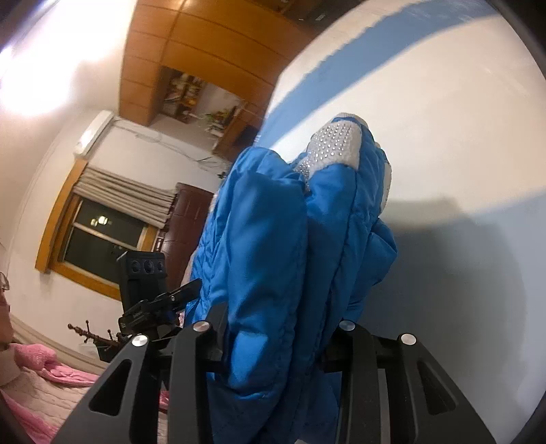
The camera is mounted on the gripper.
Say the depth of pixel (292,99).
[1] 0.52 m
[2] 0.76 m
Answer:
[1] 0.52 m
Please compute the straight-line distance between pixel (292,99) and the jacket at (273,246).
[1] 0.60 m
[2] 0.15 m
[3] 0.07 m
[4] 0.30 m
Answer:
[1] 0.60 m
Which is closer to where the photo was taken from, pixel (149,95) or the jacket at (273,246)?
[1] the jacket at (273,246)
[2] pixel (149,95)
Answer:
[1] the jacket at (273,246)
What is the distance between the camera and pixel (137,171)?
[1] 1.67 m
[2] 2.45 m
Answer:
[2] 2.45 m
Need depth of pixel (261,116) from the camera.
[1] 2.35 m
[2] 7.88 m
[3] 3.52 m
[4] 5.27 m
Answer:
[1] 2.35 m
